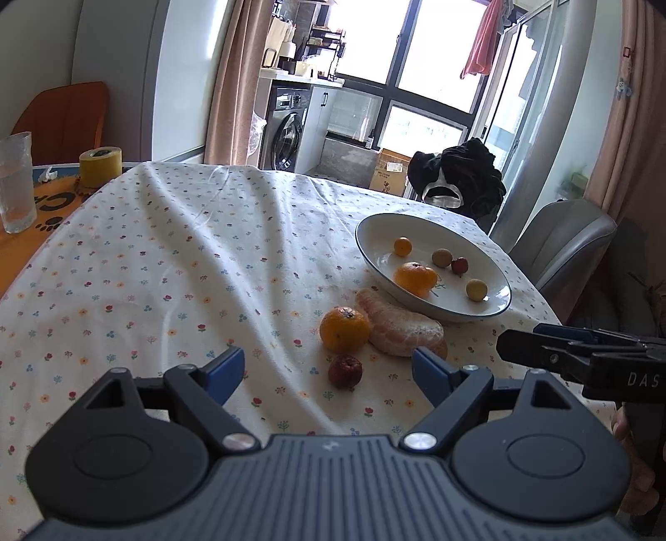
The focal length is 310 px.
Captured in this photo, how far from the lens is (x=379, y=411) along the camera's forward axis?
8.48 inches

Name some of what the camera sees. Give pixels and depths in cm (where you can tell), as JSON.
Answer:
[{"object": "mandarin", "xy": [344, 329], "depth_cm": 23.7}, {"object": "plate", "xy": [375, 266]}]

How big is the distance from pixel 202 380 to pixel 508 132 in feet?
7.091

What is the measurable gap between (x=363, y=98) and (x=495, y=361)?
113.00 inches

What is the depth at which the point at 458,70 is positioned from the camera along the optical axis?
6.884 feet

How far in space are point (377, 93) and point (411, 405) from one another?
2.876m

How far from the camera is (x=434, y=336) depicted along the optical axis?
0.821 feet

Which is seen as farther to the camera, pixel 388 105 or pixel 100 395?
pixel 388 105

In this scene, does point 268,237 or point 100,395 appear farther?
point 268,237

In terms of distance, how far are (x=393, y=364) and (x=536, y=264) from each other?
1.156m

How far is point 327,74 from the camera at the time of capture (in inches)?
90.07

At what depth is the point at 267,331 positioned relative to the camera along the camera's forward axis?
0.249 metres

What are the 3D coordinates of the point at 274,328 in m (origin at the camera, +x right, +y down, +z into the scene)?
(-0.047, 0.044, 0.259)

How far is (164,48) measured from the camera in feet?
2.115

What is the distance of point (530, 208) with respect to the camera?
1153mm

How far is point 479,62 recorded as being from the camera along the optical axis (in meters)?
1.488

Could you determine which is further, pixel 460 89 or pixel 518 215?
pixel 460 89

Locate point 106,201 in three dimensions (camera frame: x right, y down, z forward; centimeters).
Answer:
(-30.9, -10.6, 33.9)
